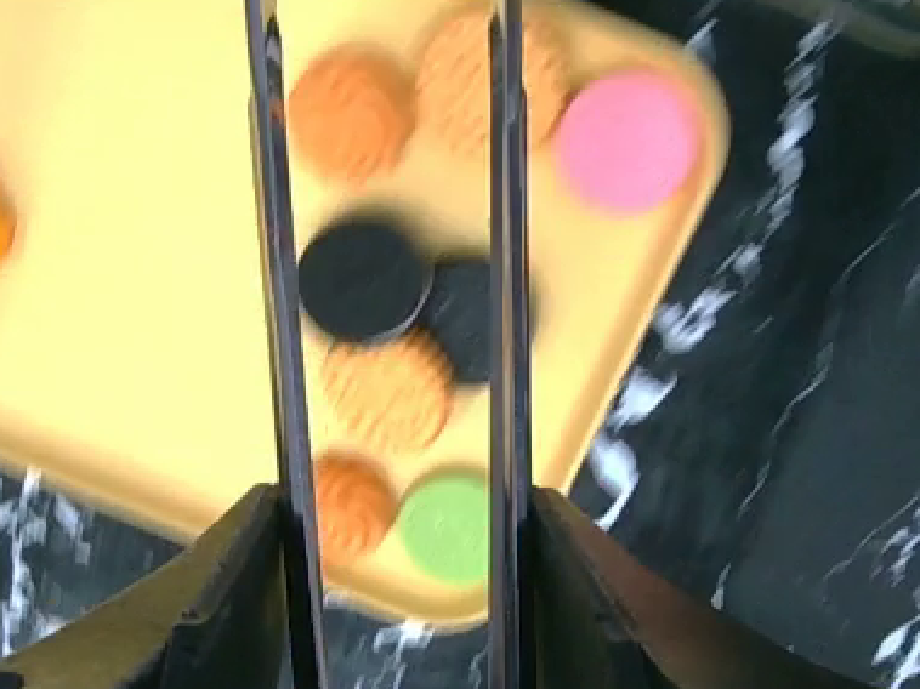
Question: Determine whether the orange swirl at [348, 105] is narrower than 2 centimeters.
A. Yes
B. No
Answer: B. No

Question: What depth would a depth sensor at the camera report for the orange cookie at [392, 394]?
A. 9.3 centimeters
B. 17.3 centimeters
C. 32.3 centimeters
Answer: C. 32.3 centimeters

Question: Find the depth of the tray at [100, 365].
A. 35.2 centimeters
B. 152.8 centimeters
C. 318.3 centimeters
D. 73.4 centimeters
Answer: A. 35.2 centimeters

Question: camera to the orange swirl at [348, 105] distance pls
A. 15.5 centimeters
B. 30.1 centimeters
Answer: B. 30.1 centimeters

